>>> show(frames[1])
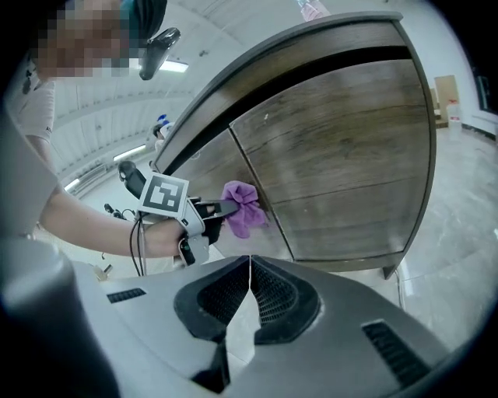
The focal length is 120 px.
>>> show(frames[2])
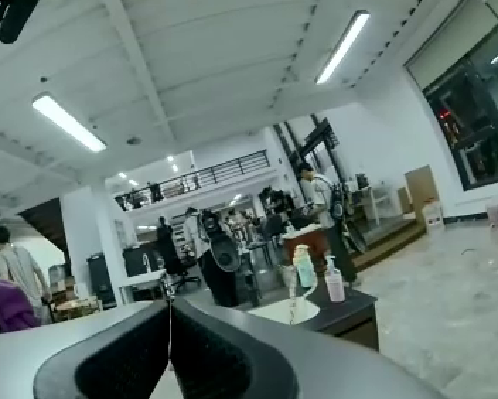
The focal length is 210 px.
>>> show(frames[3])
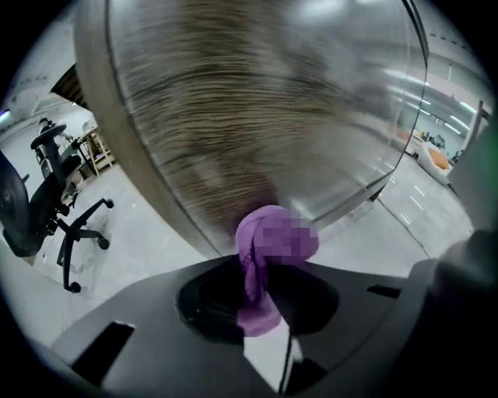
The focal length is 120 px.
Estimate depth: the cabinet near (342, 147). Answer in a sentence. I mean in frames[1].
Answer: Along the camera's viewing axis, the cabinet near (342, 147) is 154 millimeters out.
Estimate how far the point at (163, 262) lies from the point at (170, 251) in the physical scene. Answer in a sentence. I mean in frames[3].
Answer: In the real scene, the point at (170, 251) and the point at (163, 262) are separated by 52 millimeters, point to point.
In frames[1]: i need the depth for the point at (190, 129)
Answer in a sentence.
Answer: The distance between the lens and the point at (190, 129) is 245 millimeters.
